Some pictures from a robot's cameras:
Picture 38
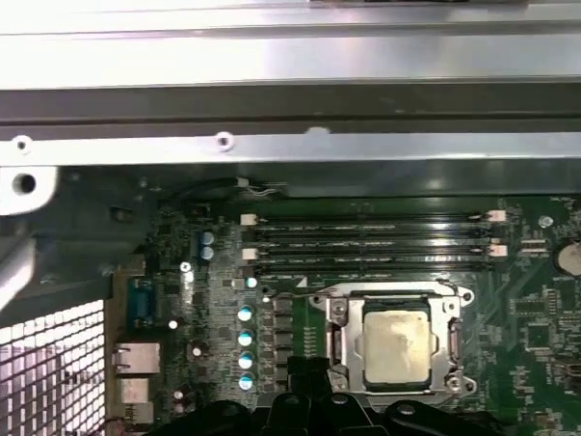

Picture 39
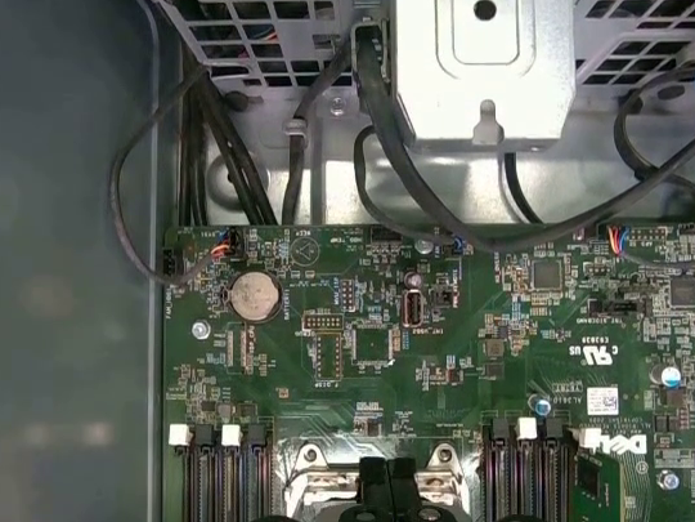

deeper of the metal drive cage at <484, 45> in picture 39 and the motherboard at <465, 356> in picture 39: the motherboard
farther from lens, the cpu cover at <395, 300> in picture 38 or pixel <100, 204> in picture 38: the cpu cover at <395, 300> in picture 38
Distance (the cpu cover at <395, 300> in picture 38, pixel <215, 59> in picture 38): 0.20m
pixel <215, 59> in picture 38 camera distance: 0.27m
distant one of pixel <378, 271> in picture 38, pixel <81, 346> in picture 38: pixel <378, 271> in picture 38
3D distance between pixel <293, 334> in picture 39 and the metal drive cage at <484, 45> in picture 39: 0.13m
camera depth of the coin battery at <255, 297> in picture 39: 0.21m
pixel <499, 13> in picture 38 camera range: 0.28m
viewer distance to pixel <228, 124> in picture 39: 0.23m
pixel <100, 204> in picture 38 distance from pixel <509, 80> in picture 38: 0.28m
